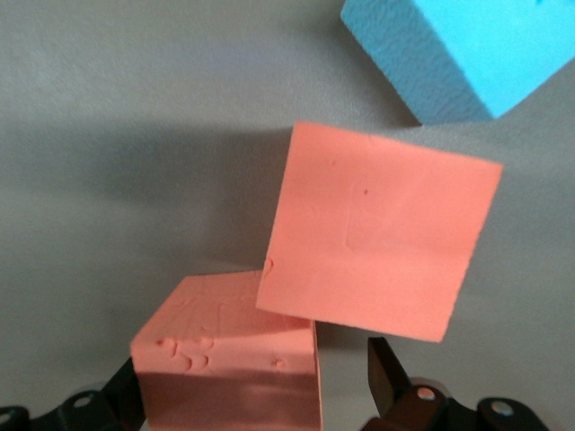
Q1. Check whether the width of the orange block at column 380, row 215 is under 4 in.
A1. yes

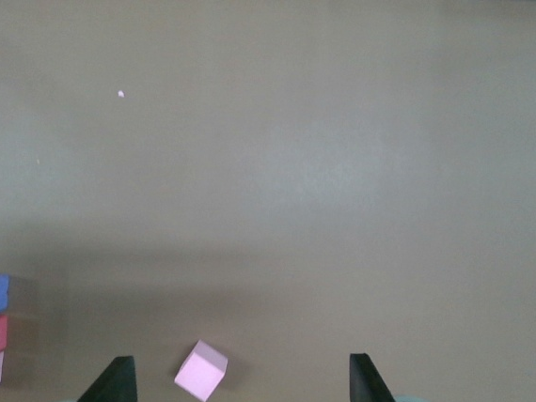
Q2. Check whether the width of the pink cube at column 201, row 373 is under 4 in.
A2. yes

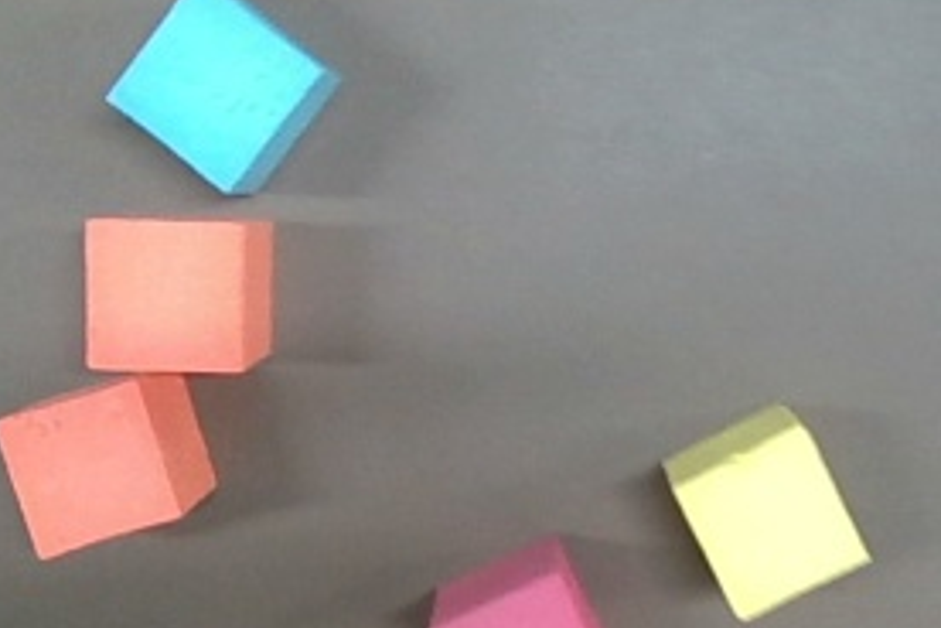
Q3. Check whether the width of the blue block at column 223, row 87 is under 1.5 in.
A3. no

